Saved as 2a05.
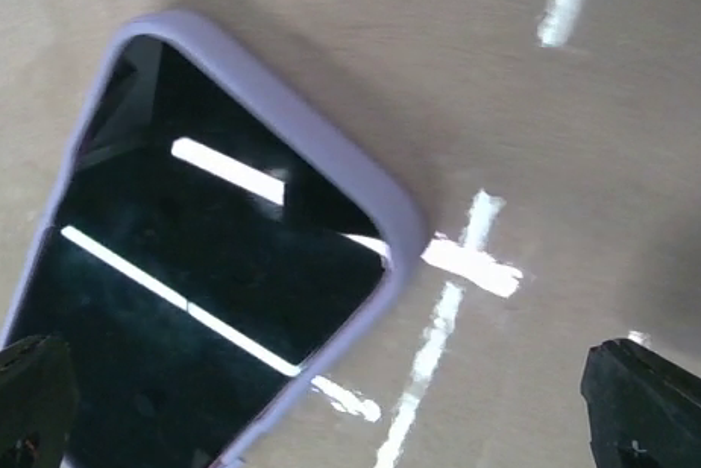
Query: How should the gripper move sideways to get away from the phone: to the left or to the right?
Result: right
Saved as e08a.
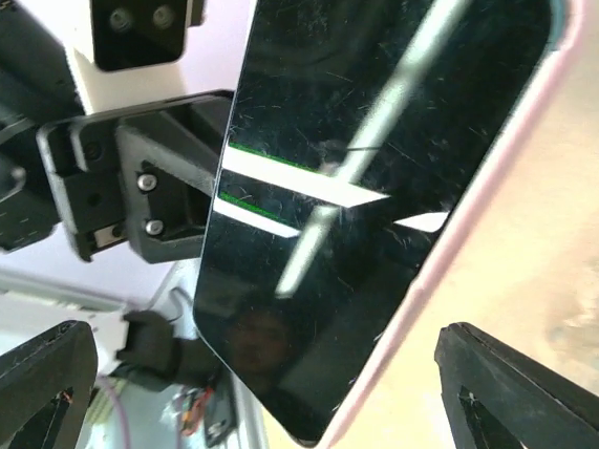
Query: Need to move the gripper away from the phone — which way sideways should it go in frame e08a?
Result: left
